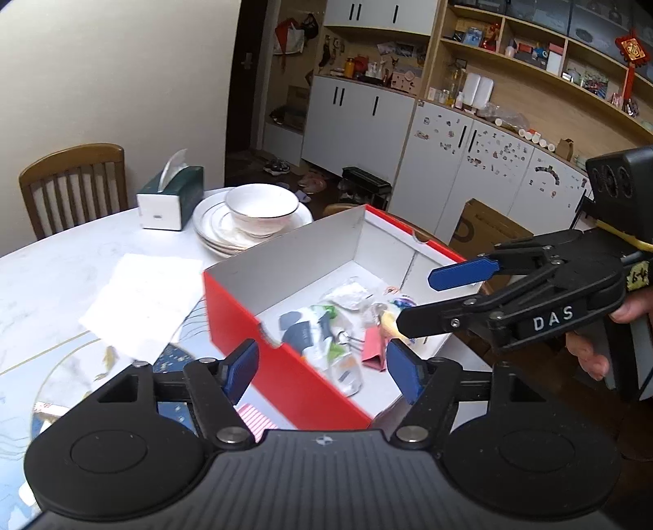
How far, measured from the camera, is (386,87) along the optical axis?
1929 mm

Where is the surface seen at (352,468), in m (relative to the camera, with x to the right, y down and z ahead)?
(0.006, 0.037, 0.048)

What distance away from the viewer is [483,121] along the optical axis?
1450 millimetres

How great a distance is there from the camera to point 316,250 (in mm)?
412

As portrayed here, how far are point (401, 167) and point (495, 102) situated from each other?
0.830 m

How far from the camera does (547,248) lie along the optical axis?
6.63 inches

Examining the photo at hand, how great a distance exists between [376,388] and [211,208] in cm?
38.1

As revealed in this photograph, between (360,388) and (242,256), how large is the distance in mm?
192

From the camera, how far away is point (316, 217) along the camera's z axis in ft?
7.052

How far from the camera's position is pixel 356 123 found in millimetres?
2072

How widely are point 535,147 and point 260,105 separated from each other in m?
2.519

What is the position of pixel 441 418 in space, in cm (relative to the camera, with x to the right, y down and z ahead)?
(2.8, 3.4, 6.1)

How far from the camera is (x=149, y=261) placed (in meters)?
0.423

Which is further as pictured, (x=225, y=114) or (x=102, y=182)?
(x=225, y=114)

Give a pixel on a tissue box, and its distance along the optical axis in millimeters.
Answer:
(172, 198), 459 millimeters

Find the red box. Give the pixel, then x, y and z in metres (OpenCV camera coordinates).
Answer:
(286, 367), at (-0.029, 0.077, 0.234)

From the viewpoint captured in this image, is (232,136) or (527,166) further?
(232,136)

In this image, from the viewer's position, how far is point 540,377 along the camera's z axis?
1.288m

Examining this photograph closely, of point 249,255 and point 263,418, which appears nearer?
point 263,418
